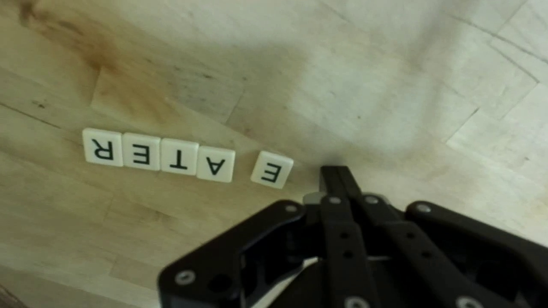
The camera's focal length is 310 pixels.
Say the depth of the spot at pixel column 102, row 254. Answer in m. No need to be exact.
0.20 m
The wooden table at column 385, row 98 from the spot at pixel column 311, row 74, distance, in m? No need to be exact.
0.04 m
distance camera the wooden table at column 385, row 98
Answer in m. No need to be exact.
0.15 m
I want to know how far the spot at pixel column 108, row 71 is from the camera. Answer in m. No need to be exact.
0.14 m
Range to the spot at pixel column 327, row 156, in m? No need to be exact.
0.17 m
